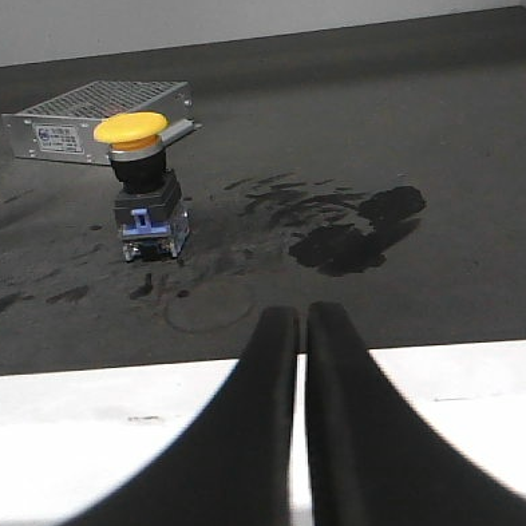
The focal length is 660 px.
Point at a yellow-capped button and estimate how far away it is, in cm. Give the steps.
Location: (133, 130)
Edges: (94, 131), (159, 131)
Apparent size = 159 - 94 = 65 px
Real size ≈ 3.4 cm
Depth = focal length · real size / apparent size = 660 · 3.4 / 65 = 34.5 cm
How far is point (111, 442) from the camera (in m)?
0.21
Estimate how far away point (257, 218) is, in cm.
40.0
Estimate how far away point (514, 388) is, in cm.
21.3
